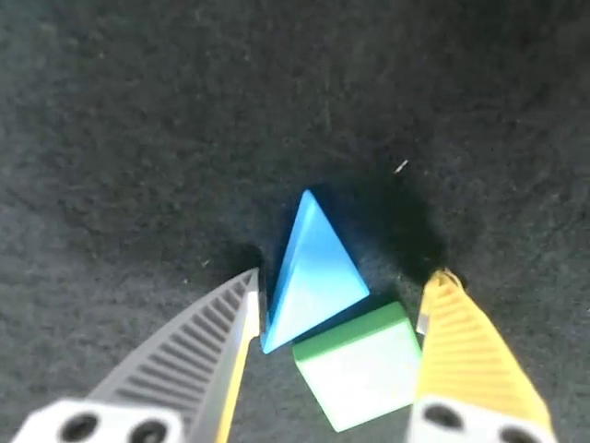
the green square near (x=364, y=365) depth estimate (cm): 12.1
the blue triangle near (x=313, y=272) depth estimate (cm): 10.9
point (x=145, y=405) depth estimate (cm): 7.5
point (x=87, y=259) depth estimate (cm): 10.7
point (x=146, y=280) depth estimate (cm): 11.1
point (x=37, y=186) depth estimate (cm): 9.8
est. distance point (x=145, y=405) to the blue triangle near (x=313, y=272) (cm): 5.0
